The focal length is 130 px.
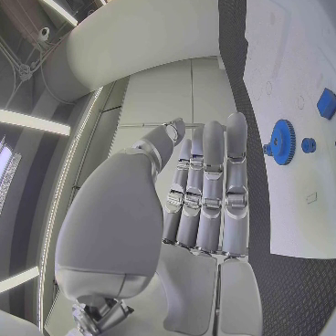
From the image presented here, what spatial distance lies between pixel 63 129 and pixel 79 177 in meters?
0.617

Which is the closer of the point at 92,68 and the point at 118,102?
the point at 92,68

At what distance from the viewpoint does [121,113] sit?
4.508ft

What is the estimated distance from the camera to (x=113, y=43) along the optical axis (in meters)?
0.994

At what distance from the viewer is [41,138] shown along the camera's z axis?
101.0cm

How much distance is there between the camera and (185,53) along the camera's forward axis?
1.153 metres

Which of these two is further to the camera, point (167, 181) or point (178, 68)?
point (178, 68)

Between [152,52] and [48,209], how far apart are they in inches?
67.83

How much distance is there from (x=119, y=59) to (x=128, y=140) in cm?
79.4

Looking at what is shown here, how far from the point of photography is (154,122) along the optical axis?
4.014ft

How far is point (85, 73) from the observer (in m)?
1.193

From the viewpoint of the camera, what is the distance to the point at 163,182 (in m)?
1.010

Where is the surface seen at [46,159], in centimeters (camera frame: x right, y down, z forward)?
(-145.4, -9.7, 103.3)

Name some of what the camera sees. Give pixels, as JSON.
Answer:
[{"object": "gear", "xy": [281, 142]}]

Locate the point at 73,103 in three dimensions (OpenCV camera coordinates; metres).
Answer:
(-1.471, -0.844, 1.507)

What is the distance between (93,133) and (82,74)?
2.462 feet

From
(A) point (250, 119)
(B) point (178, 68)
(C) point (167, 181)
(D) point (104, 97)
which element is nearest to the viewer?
(A) point (250, 119)

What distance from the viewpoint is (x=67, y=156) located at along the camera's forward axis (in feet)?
3.745
